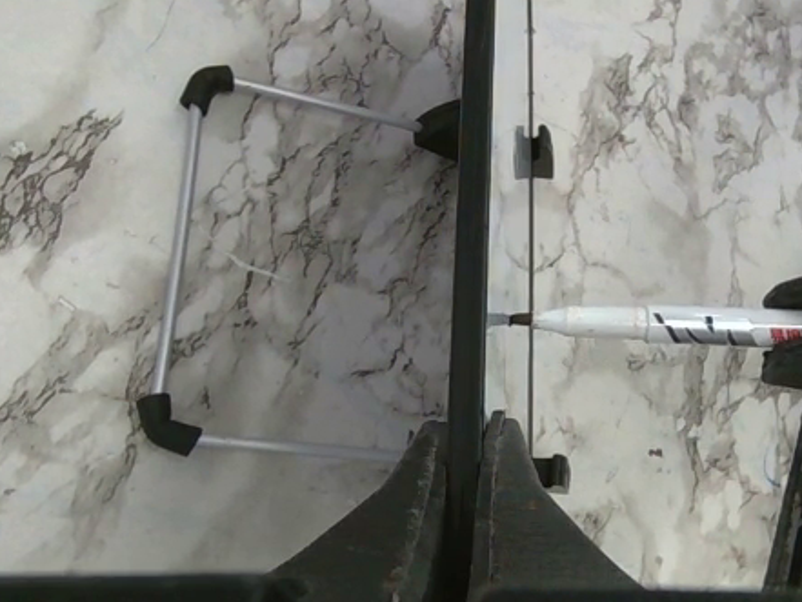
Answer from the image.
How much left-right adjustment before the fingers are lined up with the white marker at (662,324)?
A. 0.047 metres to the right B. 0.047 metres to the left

A

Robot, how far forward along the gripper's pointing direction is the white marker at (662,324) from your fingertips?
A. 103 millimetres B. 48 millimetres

B

